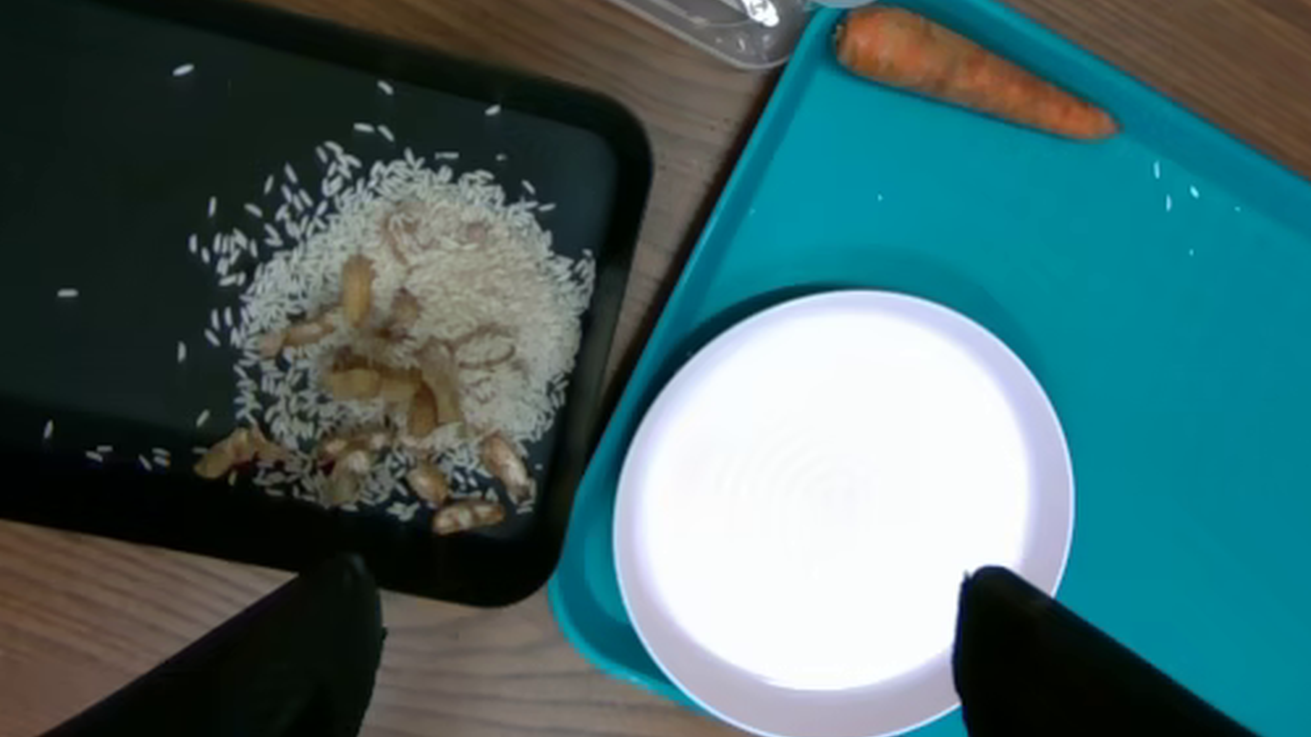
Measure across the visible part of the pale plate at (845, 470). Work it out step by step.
True size: about 18.6 cm
Edges: (687, 693), (989, 334)
Apparent size = sqrt((989 - 687)^2 + (693 - 334)^2) = 469 px
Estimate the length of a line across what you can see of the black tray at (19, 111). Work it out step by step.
True size: about 19.8 cm
Edges: (150, 542), (248, 6)
Apparent size = sqrt((248 - 150)^2 + (542 - 6)^2) = 545 px
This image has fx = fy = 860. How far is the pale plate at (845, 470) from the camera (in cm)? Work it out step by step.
Depth = focal length * true size / apparent size = 860 * 18.6 / 469 = 34.1 cm
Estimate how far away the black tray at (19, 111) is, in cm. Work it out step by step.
Depth = focal length * true size / apparent size = 860 * 19.8 / 545 = 31.2 cm
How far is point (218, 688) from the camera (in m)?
0.063
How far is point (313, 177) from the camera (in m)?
0.315
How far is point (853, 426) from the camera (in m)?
0.346
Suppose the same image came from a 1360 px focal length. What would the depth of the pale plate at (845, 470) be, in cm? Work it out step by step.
Depth = focal length * true size / apparent size = 1360 * 18.6 / 469 = 53.9 cm
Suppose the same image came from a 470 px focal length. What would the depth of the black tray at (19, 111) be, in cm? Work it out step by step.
Depth = focal length * true size / apparent size = 470 * 19.8 / 545 = 17.1 cm
